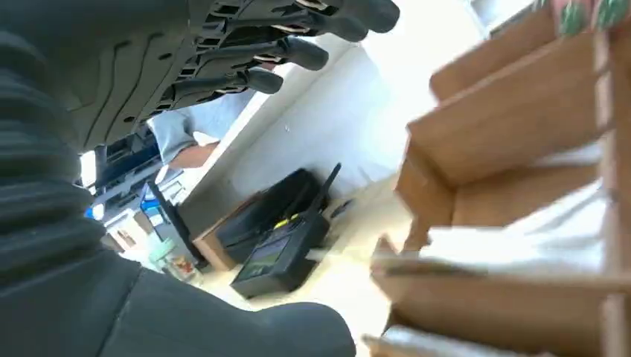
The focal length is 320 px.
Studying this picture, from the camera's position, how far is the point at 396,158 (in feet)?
2.016

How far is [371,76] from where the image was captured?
546mm

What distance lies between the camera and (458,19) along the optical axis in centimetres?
37.9

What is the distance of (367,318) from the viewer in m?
0.276
